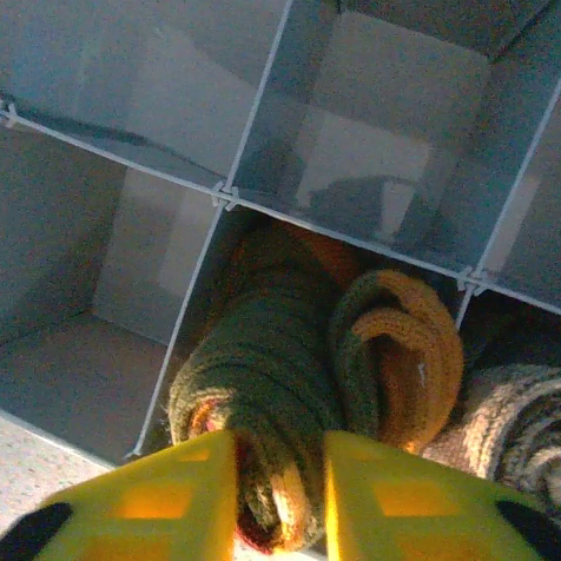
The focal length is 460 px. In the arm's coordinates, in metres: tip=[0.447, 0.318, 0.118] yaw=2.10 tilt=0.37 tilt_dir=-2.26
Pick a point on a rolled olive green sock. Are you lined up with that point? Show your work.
Rolled olive green sock: pixel (270, 385)
Going straight down, the gripper lands at: (280, 454)
Gap right in the image ≈ -0.002 m
Gap up in the image ≈ 0.014 m
Image right, in the arm's axes = (cos(yaw), sin(yaw)) = (cos(2.10), sin(2.10)) = (-0.505, 0.863)
Image up, in the arm's axes = (-sin(yaw), cos(yaw)) = (-0.863, -0.505)
Move = gap right × image right + gap up × image up = -0.002 × (-0.505, 0.863) + 0.014 × (-0.863, -0.505) = (-0.011, -0.009) m
Goal = tip + move = (0.447, 0.318) + (-0.011, -0.009) = (0.436, 0.309) m
Length of the move = √((-0.011)² + (-0.009)²) = 0.014 m
Lined up (within 0.02 m)? 0.014 < 0.02, so yes
